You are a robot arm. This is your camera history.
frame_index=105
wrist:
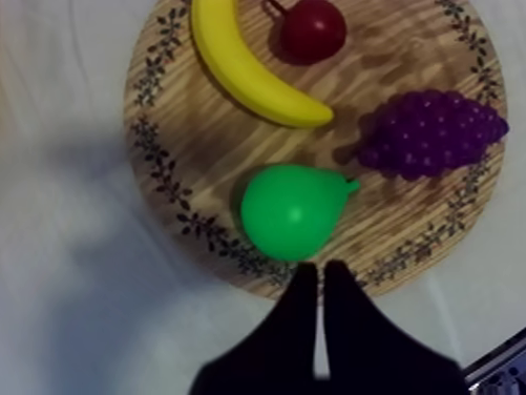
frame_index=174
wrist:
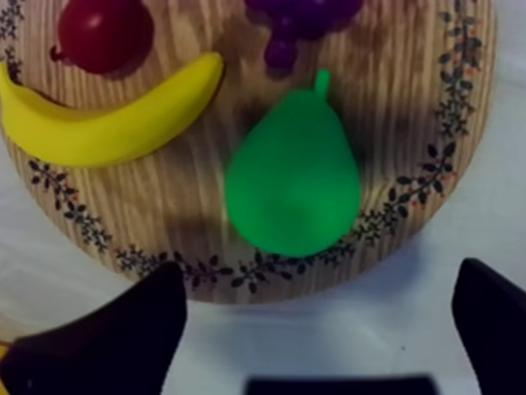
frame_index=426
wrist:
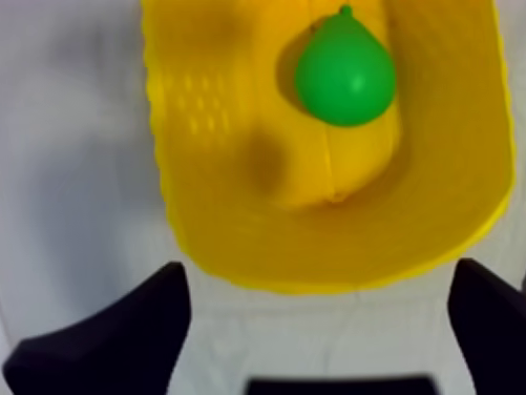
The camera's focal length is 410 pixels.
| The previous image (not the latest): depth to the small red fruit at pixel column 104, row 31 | 7.1 inches |
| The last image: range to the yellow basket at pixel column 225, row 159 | 11.0 inches |
